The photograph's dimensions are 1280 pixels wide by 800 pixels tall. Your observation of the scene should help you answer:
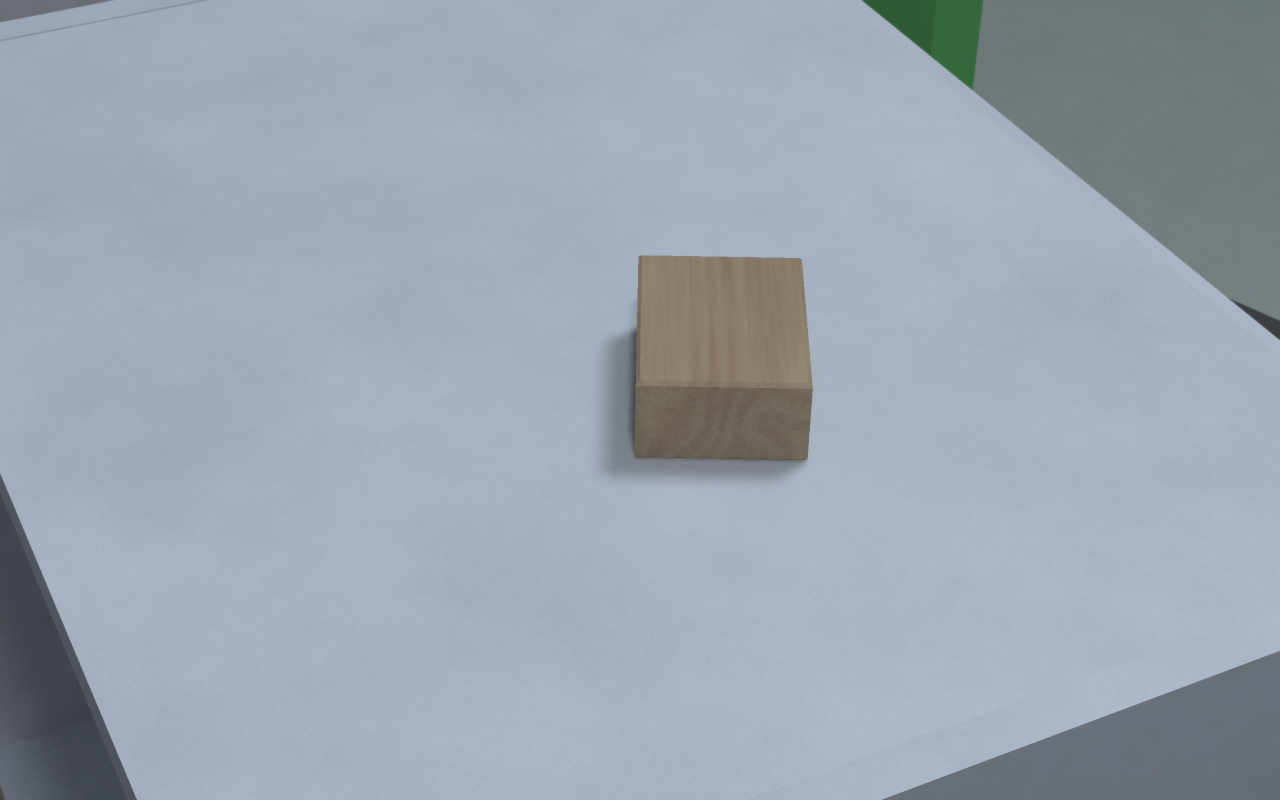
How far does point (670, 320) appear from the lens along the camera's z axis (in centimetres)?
44.1

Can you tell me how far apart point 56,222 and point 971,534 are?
0.22 m

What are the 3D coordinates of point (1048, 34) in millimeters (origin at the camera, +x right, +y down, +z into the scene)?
(493, -441, 2692)

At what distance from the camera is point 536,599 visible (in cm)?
40.2

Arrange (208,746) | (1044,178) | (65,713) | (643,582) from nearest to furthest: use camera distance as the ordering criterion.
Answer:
(208,746), (643,582), (1044,178), (65,713)

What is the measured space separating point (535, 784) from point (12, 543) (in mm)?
335

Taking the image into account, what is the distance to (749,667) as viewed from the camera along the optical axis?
38.9 centimetres

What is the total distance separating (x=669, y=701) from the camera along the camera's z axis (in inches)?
15.05

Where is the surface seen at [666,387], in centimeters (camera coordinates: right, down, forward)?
(0.5, -0.2, 42.5)

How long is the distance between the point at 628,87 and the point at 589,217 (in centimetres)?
6.1

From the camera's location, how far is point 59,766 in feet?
2.27

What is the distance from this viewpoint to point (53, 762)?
2.273 ft

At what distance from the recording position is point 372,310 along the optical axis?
1.557 feet

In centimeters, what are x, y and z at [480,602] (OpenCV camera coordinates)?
(-2.9, 3.6, 40.2)

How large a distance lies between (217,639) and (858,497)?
12.3cm

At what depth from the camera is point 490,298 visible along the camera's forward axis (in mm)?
479

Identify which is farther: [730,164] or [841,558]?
[730,164]

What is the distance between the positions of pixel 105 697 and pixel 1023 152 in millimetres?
260

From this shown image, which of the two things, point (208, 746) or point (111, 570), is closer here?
point (208, 746)

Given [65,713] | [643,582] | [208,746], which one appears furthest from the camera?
[65,713]

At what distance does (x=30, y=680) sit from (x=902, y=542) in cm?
36.5

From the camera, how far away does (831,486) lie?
16.91 inches
